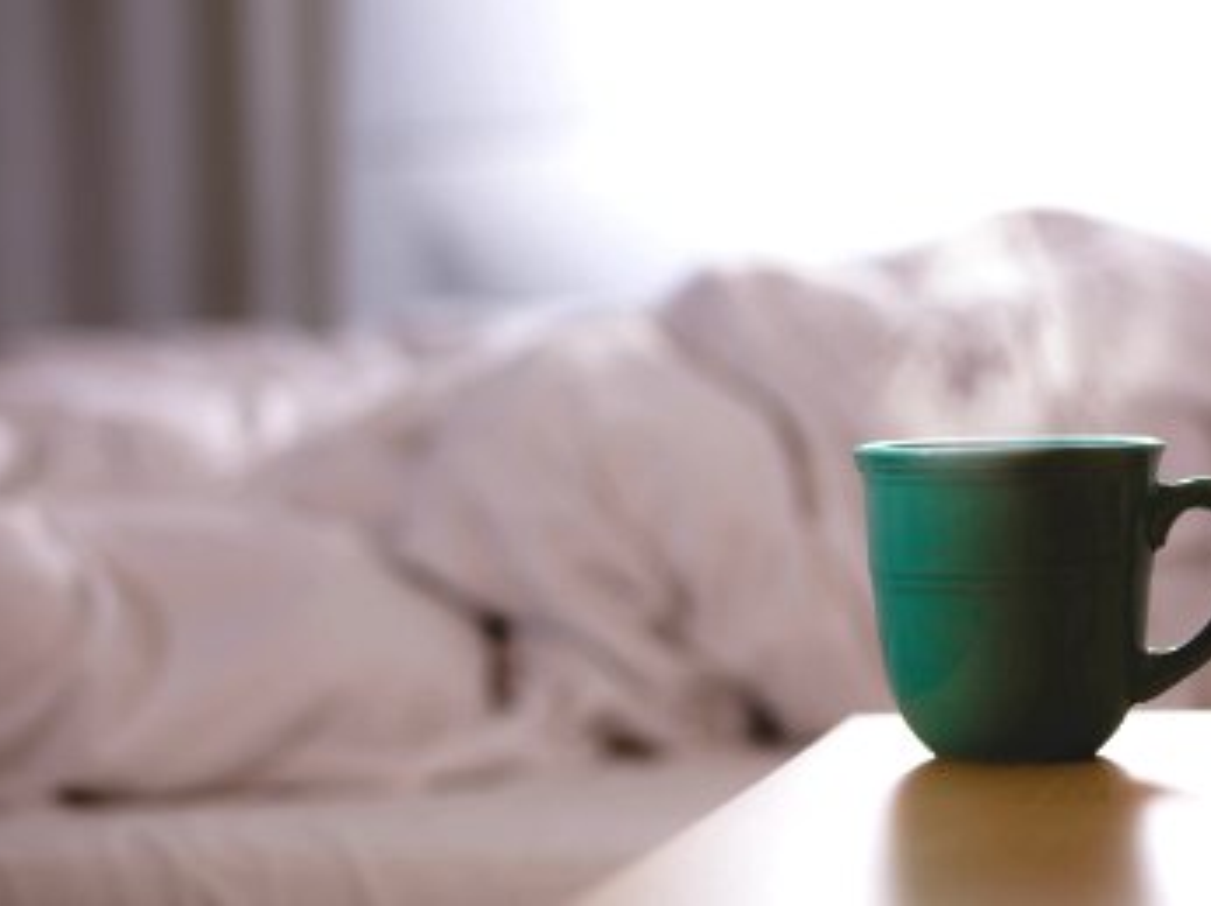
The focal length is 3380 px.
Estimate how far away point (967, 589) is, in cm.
102.7
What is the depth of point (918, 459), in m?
1.024
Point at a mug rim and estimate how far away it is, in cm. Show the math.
Location: (995, 449)
Edge pixels: (855, 456), (1163, 446)
Apparent size = √((1163 - 855)² + (456 - 446)²) = 308 px
Physical size ≈ 9.3 cm
Distance from the camera = focal length · physical size / apparent size = 3380 · 9.3 / 308 = 102.1 cm
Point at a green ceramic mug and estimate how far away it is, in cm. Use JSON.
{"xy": [1030, 585], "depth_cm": 102.3}
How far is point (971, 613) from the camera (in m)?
1.028
